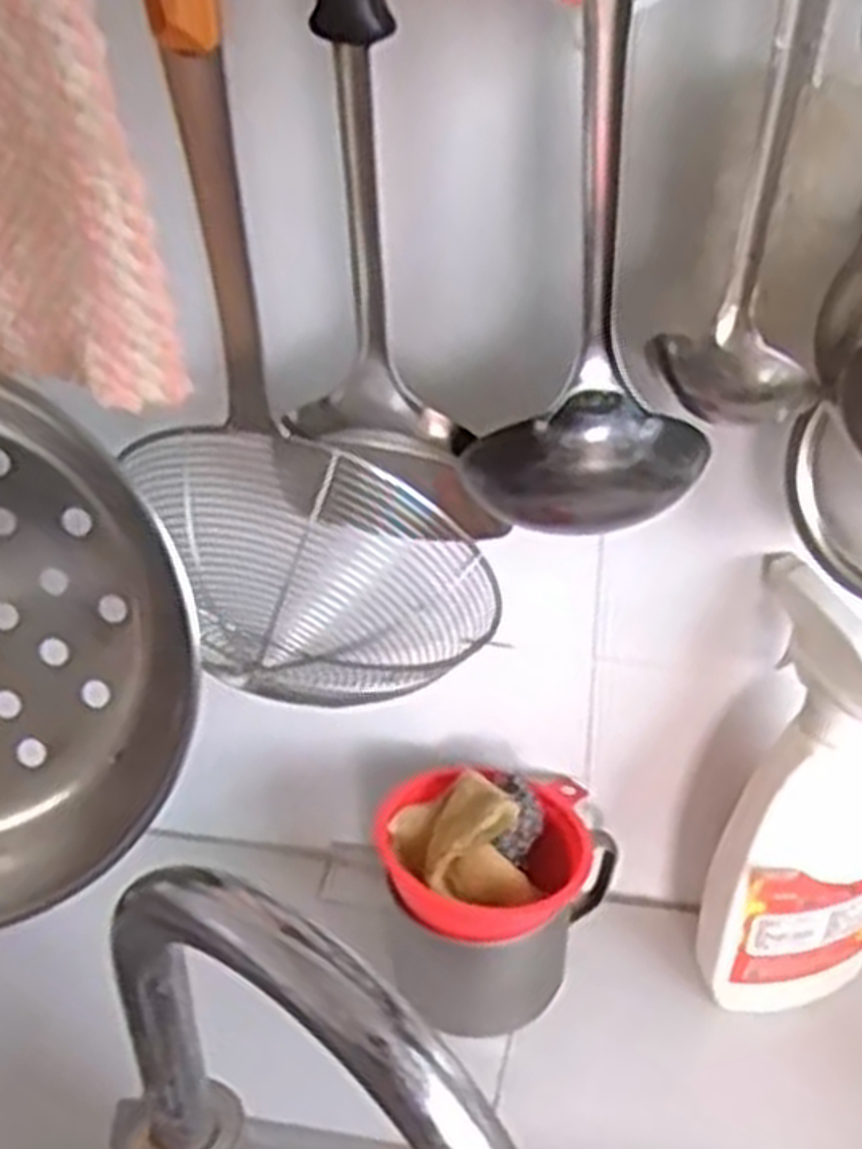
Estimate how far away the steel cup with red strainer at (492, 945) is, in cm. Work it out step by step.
Edge pixels: (492, 771), (492, 1039)
Actual size ≈ 13.5 cm
Apparent size = 1039 - 771 = 268 px
Focal length ≈ 1260 px
Depth = focal length · actual size / apparent size = 1260 · 13.5 / 268 = 63.5 cm
